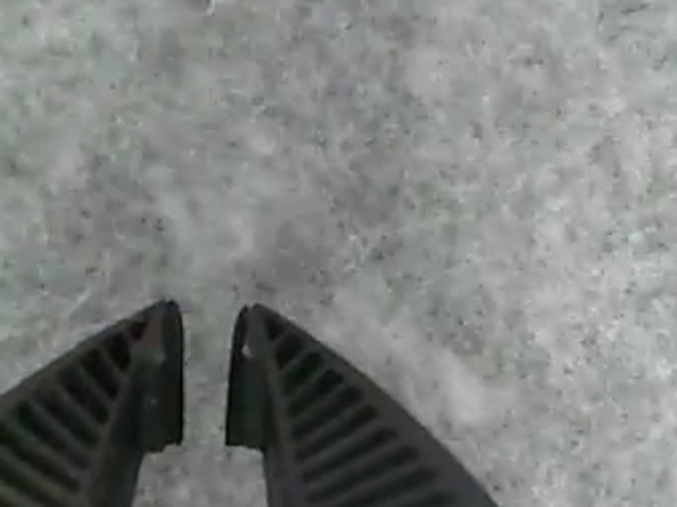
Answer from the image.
Estimate the true distance between the spot at pixel (146, 471) and the spot at pixel (467, 31). (in centimeters)
Answer: 8.3
How much further from the camera does the spot at pixel (661, 414) appear to be than the spot at pixel (146, 471) (centimeters)?
Answer: 2.1
How far does the camera sit from the spot at pixel (467, 31) (centimeters)?
Answer: 14.5
Under 20 centimetres from the camera, the spot at pixel (138, 134)? Reply YES or NO.
Answer: YES
distance the spot at pixel (384, 21) and the spot at pixel (560, 428)
(in centimeters)
Answer: 6.9
